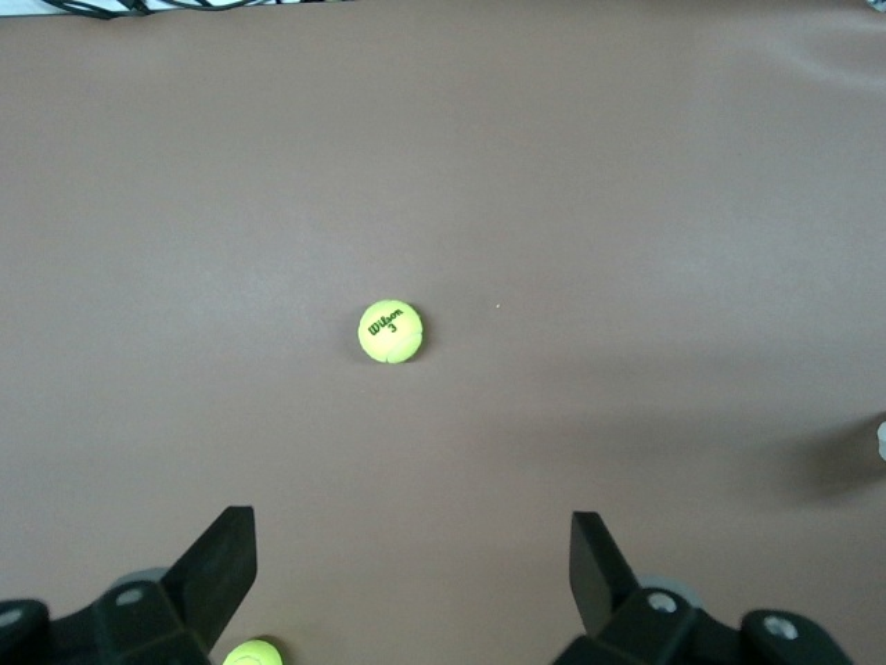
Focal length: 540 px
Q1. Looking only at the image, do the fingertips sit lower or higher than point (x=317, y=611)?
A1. In the image, the fingertips appear higher than point (x=317, y=611).

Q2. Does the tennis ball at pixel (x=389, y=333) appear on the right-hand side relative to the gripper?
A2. No.

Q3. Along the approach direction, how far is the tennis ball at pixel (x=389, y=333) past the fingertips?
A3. Close to 396 millimetres.

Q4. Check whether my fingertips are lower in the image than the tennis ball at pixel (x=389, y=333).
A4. Yes.

